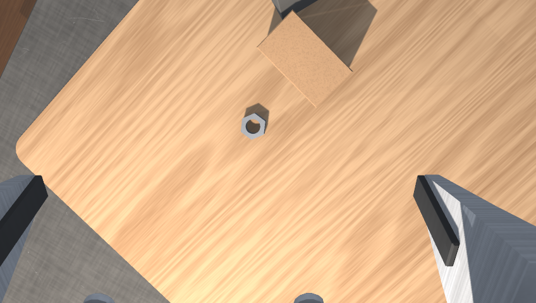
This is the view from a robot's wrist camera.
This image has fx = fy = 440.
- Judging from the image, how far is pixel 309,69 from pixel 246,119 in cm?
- 7.7 cm.
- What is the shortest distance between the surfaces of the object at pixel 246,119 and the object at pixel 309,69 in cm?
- 3.7 cm.
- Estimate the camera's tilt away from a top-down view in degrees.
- 9°.
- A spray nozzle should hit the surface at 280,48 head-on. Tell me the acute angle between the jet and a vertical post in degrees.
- 0°.
